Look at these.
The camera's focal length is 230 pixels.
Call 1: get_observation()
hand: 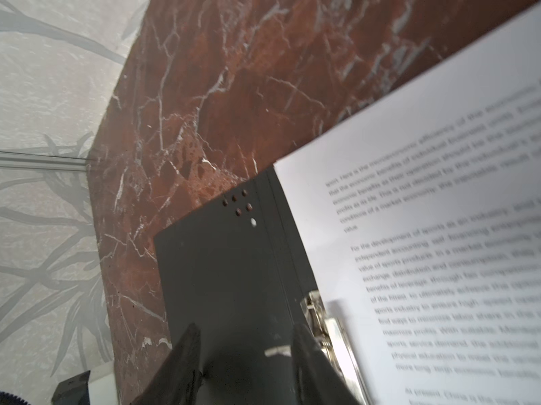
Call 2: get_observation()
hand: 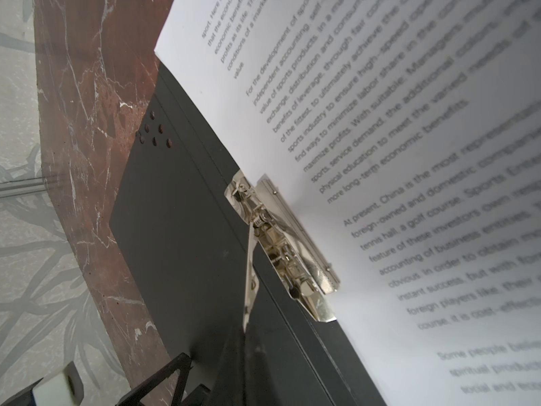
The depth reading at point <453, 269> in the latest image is 9.8 cm.
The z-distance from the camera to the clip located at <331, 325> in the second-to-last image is 17.1 cm.
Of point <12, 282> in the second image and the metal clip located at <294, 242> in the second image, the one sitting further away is point <12, 282> in the second image.
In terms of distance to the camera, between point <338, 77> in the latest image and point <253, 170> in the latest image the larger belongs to point <253, 170> in the latest image.
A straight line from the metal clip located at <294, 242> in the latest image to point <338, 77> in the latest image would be 7.7 cm long.
